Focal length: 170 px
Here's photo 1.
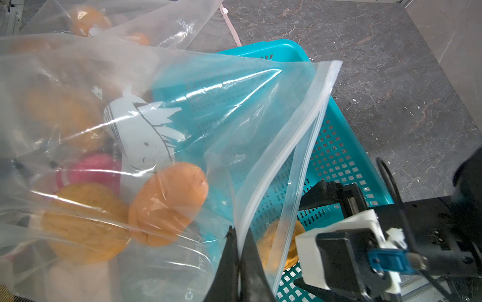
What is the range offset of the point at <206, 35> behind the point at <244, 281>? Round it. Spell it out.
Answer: Thirty-four centimetres
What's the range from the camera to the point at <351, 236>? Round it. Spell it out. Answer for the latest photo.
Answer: Ten centimetres
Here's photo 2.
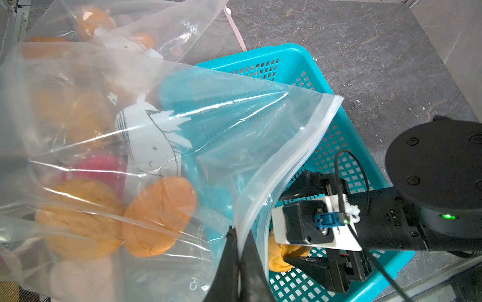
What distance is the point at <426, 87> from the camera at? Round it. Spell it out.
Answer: Forty-nine centimetres
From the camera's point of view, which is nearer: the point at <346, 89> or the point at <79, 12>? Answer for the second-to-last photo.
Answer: The point at <79, 12>
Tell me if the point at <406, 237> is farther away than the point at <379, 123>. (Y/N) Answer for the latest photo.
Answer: N
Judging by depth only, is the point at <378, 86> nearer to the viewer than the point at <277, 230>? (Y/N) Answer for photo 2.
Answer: N
